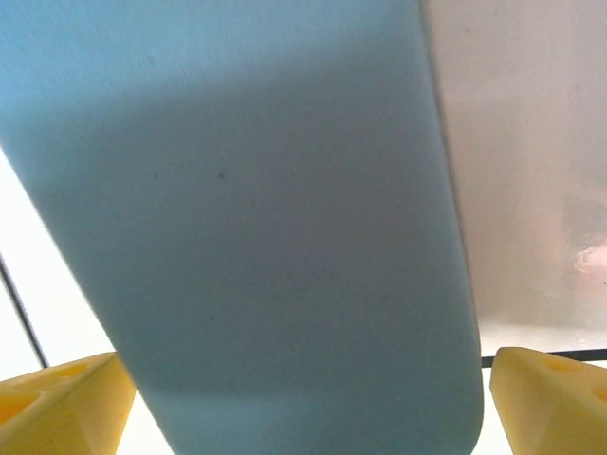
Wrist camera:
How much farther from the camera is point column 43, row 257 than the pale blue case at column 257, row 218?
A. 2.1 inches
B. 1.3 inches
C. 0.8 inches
B
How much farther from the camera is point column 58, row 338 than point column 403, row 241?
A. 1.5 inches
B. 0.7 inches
A
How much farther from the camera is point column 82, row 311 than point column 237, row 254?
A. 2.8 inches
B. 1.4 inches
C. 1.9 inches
B
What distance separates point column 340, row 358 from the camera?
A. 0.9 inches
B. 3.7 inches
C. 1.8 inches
B
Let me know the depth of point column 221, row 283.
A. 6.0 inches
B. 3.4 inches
B
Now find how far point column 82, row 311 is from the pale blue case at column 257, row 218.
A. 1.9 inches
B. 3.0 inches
B
